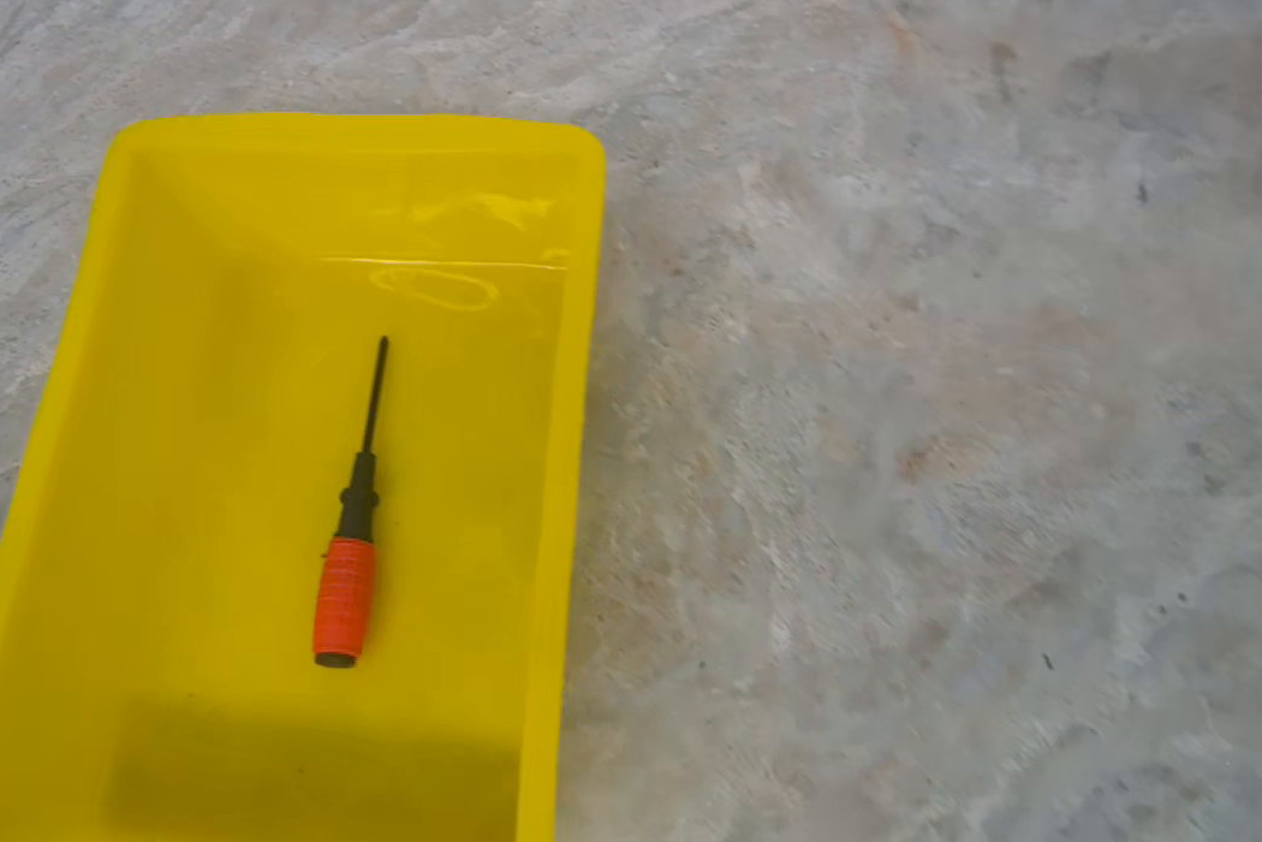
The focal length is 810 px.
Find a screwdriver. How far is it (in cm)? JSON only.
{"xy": [349, 567], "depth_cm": 29.8}
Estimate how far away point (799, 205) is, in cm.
34.4
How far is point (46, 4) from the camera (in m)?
0.43
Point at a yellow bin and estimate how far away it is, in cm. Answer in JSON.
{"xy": [333, 802], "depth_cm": 28.9}
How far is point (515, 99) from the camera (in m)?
0.38
